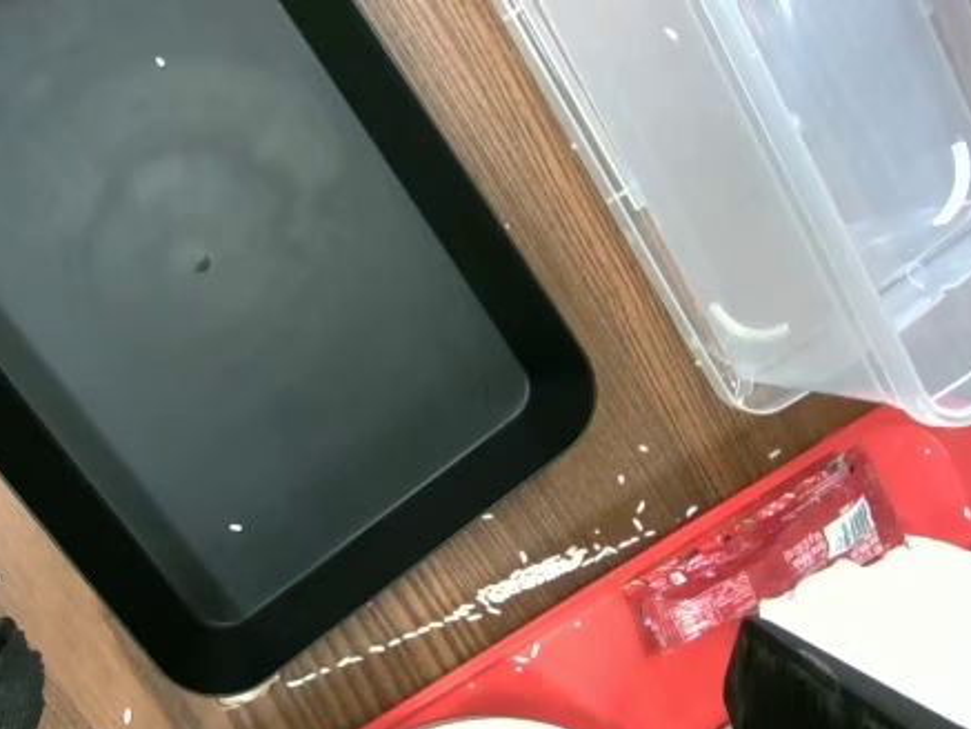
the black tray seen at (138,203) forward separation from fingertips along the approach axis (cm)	21
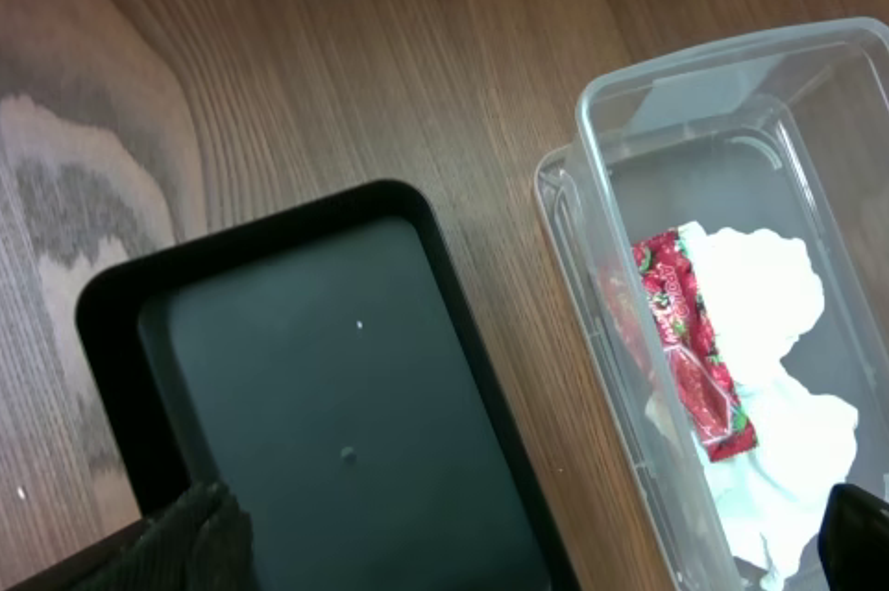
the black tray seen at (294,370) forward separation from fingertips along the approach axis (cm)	22
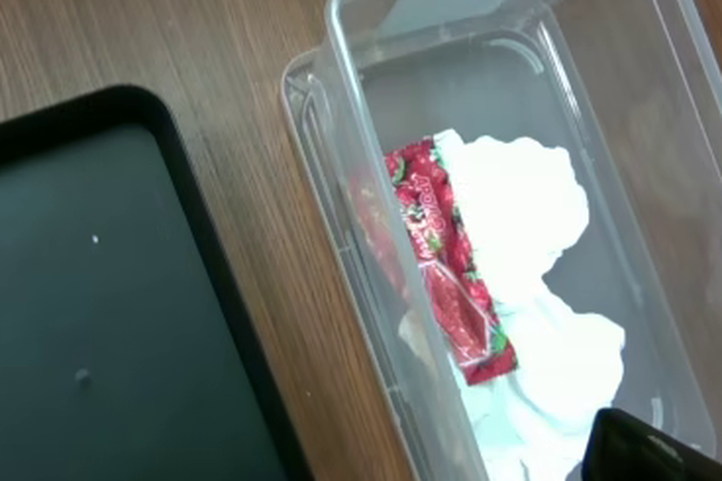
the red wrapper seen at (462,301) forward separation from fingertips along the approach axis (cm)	22
